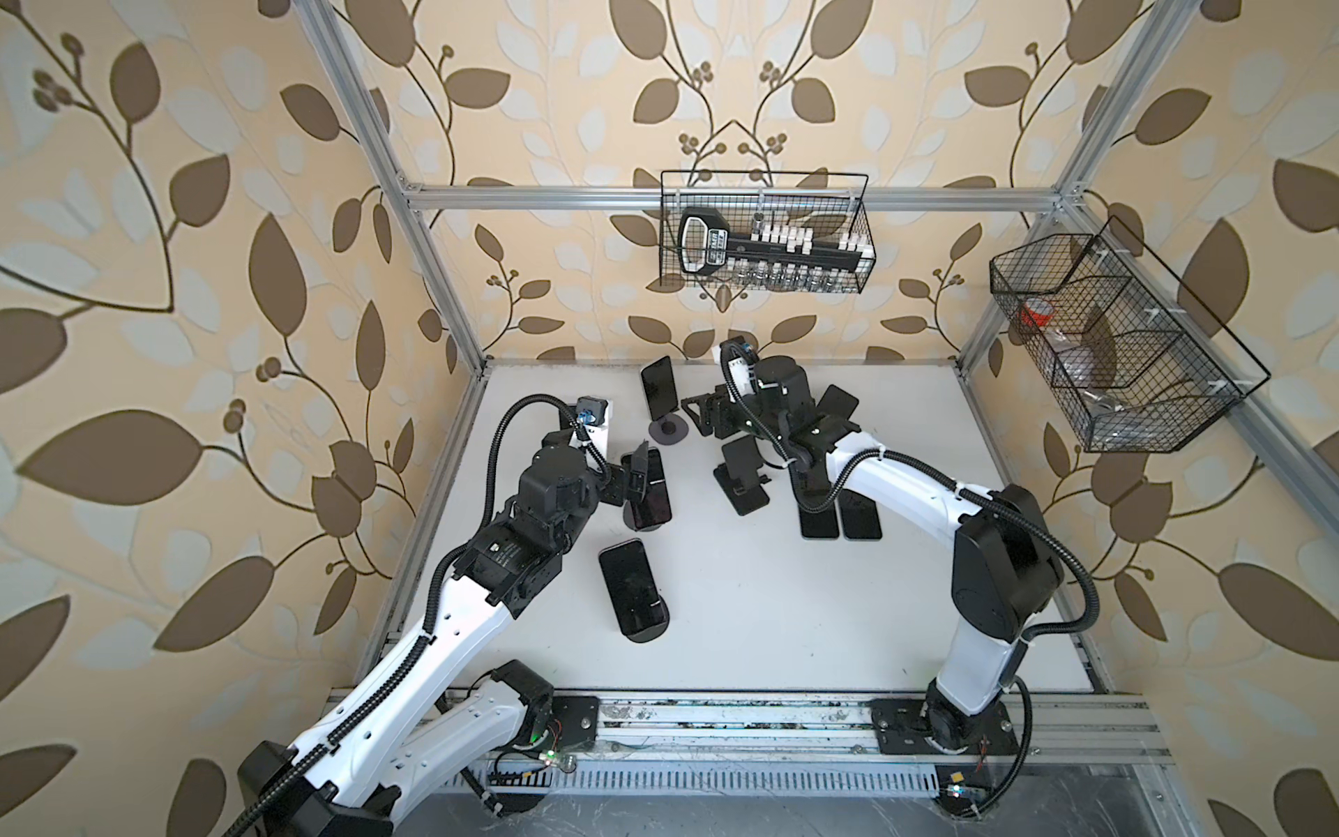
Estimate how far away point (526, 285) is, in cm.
110.3
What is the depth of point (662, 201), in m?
0.917
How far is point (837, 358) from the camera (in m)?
1.251
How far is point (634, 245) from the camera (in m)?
1.032
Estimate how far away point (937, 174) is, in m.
0.915
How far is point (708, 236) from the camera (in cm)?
84.7
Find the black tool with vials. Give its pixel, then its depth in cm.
(775, 254), 85.6 cm
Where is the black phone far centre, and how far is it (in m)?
(657, 369), 0.976 m
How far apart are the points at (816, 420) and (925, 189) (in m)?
0.544
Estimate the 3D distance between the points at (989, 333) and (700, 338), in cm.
66.2
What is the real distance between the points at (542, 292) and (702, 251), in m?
0.423
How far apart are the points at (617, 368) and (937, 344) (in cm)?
76.6
